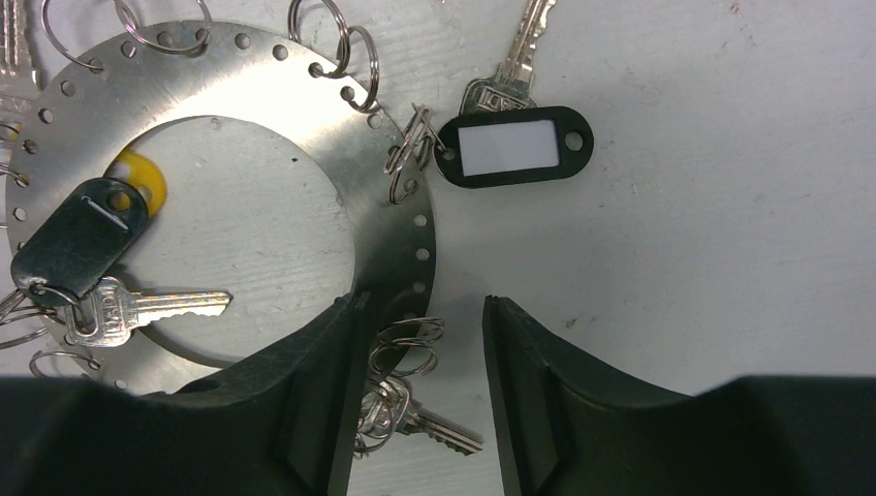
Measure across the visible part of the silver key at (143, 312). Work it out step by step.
Actual span ≈ 5.2 cm
Opposite edges: (64, 312), (222, 312)
Apparent span = 222 - 64 = 158 px
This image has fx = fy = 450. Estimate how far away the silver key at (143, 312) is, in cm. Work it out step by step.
Depth = focal length × actual span / apparent span = 450 × 5.2 / 158 = 14.8 cm
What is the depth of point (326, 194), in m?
0.146
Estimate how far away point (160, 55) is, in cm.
13.4
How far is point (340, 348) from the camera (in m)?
0.108
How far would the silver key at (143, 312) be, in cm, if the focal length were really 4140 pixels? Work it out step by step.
Depth = focal length × actual span / apparent span = 4140 × 5.2 / 158 = 136.3 cm
